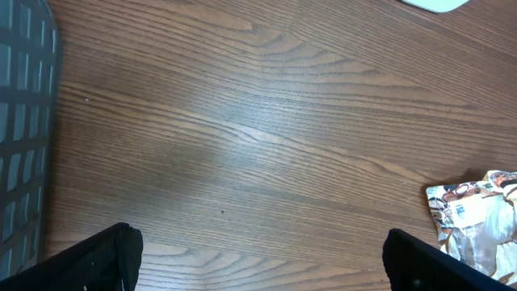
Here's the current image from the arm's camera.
**Question:** Lateral offset, tool tip to the white printed label? (Unit: centimeters) Number only. Use signs: + is right.
**Answer:** 30.1

